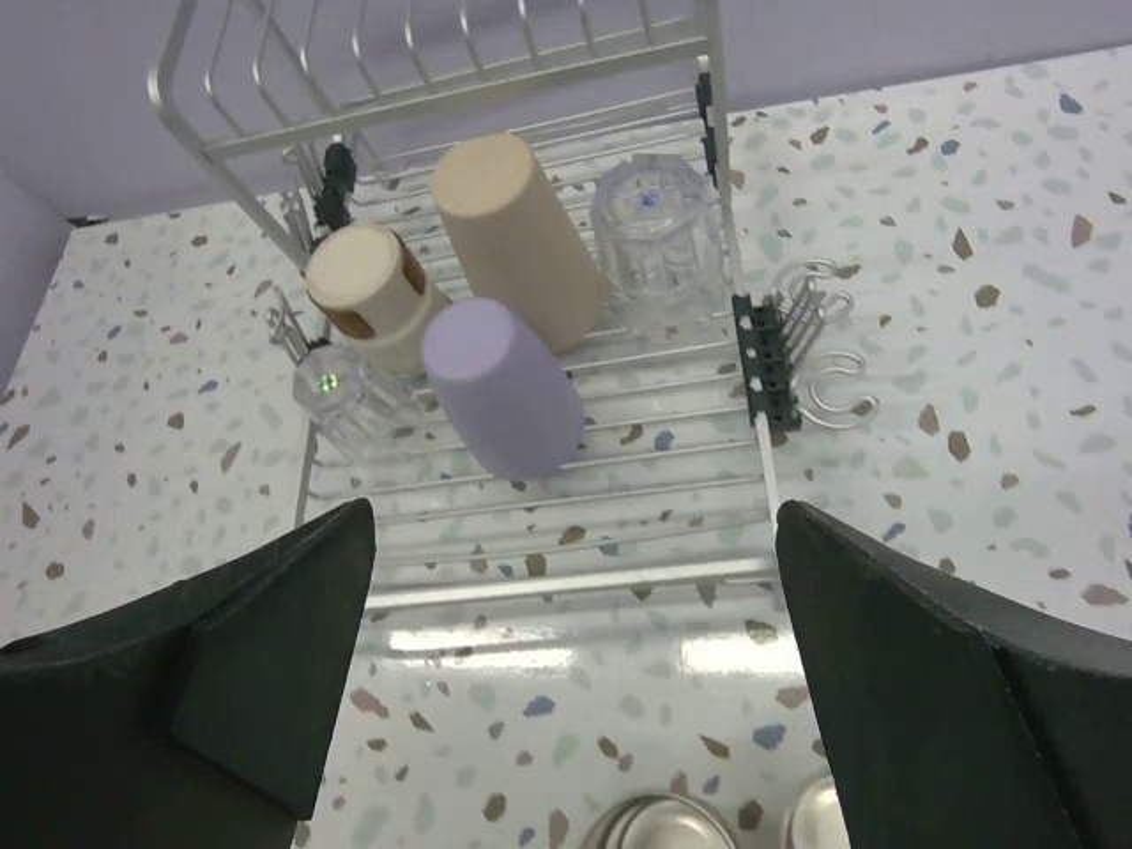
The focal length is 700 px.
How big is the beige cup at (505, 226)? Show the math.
Real span ≈ 14.3 cm
Edge pixels: (458, 144), (573, 343)
Apparent span = √((573 - 458)² + (343 - 144)²) = 230 px
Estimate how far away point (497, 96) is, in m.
0.365
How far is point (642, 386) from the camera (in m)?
0.496
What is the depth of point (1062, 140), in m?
0.499
